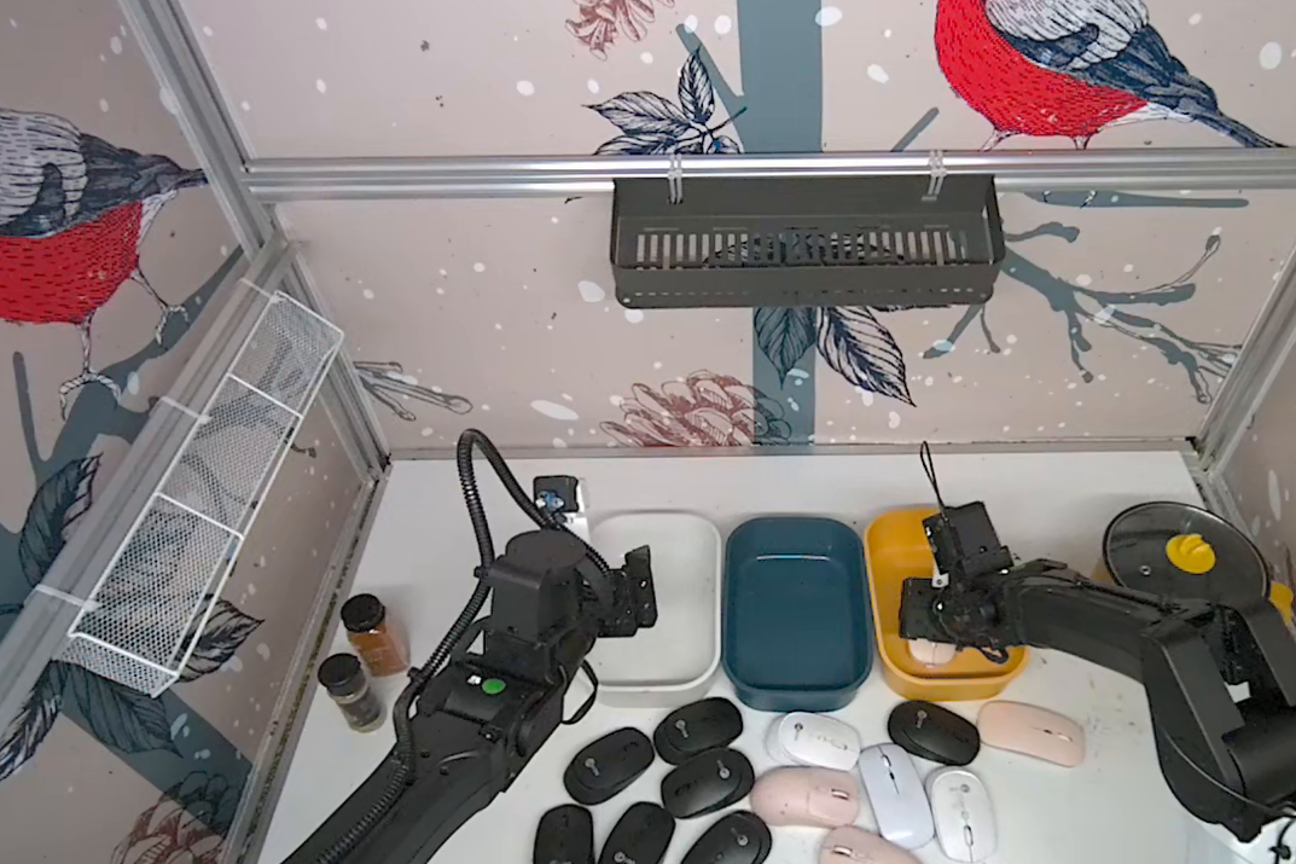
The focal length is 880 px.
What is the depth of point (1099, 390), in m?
1.212
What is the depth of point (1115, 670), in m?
0.636
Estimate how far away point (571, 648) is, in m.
0.667
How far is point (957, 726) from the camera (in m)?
0.950
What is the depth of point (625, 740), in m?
0.940
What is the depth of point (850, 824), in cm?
88.3
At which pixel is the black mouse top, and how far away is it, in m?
(698, 728), 0.940 m
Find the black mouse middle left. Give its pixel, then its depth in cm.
(638, 835), 87.0 cm
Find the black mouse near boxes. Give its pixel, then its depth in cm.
(919, 728), 92.8 cm
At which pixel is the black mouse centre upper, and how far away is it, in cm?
(710, 781), 89.6 cm
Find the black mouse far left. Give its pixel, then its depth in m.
(564, 836), 0.864 m
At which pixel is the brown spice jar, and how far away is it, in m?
(379, 642), 0.967 m
